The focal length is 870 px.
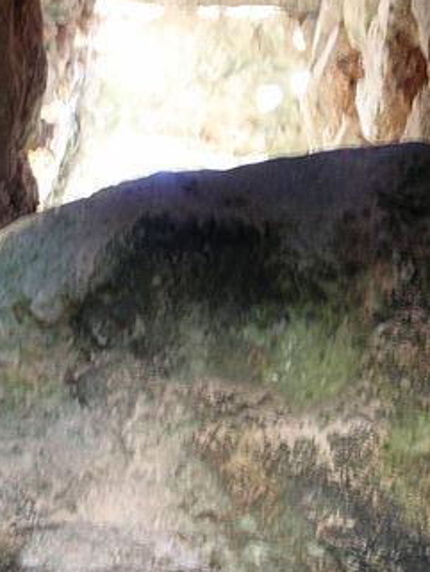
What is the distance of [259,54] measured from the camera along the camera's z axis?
17.9ft

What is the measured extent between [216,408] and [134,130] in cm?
459

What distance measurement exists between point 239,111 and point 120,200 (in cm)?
444

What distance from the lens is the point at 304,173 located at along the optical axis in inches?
53.2

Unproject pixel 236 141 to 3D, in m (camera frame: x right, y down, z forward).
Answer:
(0.13, -0.91, 5.73)

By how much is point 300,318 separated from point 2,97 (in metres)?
1.00

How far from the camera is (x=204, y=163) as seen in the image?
5842 millimetres

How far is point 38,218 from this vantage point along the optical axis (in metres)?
1.36

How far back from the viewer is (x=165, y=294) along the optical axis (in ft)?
4.13

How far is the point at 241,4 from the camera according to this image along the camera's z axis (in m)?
4.69

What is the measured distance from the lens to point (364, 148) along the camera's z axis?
1.36 meters

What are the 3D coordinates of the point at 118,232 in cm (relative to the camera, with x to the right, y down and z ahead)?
(-14, -8, 128)

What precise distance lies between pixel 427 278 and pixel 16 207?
4.43 ft

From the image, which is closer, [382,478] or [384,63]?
[382,478]

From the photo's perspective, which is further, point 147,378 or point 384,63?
point 384,63

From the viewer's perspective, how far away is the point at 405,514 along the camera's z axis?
1.17 meters

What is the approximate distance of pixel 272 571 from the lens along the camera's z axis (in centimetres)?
118

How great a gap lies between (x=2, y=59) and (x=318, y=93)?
2533mm

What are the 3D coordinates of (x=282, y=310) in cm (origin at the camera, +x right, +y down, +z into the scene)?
(10, 4, 126)

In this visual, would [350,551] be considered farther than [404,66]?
No

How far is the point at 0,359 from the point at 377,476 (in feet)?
1.85
